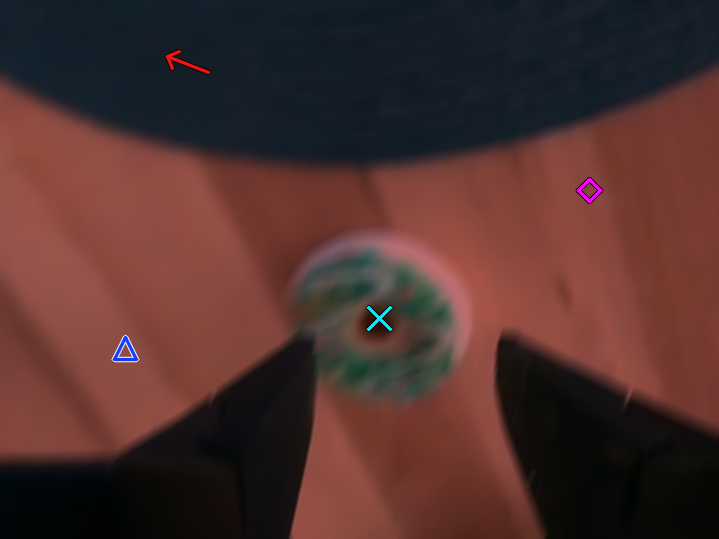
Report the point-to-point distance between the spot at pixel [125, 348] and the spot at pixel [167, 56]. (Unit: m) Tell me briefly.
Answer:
About 0.095 m, straight-line.
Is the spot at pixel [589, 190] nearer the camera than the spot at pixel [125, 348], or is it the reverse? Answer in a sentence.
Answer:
That's the spot at pixel [589, 190].
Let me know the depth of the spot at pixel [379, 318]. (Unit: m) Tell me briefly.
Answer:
Roughly 0.135 m from the viewpoint.
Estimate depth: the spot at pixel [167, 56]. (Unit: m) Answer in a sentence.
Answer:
It's 0.124 m away.
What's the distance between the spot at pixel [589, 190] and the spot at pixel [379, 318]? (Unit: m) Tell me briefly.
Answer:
Around 0.062 m.
